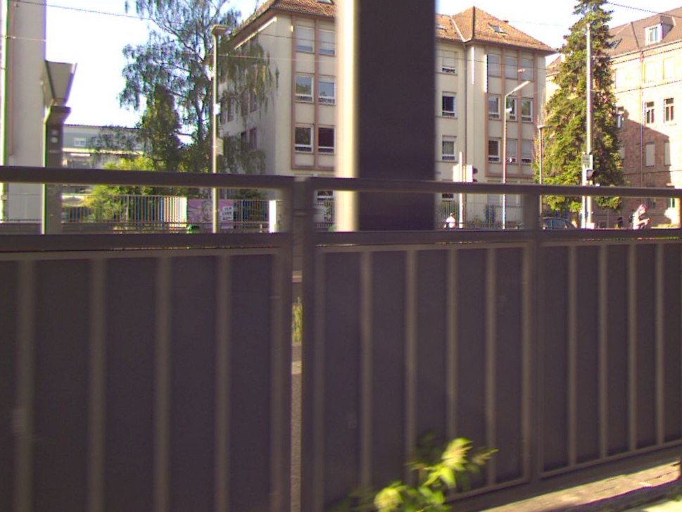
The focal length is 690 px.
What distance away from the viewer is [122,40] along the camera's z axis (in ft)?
145

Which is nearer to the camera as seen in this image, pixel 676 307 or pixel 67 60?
pixel 676 307

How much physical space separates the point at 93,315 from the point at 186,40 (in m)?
36.6

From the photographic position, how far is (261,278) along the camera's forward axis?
37.0ft

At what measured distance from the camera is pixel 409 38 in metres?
1.97

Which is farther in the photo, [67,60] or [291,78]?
[291,78]

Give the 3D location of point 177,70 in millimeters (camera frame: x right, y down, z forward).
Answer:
(-11394, -12559, 49371)

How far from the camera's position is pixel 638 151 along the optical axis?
204ft

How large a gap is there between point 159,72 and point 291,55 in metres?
8.99

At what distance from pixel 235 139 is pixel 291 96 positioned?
4586 millimetres

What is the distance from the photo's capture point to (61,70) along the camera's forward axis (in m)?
11.0

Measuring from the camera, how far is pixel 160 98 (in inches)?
1655

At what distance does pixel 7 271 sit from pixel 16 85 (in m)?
23.0

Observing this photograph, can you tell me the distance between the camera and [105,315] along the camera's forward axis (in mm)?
9525

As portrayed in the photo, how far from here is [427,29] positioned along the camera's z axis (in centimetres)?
190

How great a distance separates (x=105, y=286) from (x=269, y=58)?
3767 cm

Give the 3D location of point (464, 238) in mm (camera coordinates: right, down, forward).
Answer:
(342, -46, 1884)

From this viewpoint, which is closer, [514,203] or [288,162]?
[514,203]

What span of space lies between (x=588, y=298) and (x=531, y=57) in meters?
55.9

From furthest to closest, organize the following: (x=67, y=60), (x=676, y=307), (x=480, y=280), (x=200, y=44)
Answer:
(x=200, y=44) > (x=67, y=60) > (x=676, y=307) > (x=480, y=280)

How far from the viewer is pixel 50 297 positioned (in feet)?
33.1

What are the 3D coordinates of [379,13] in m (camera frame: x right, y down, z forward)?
(0.11, -0.66, 1.93)

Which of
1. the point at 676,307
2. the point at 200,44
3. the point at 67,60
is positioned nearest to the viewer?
the point at 676,307
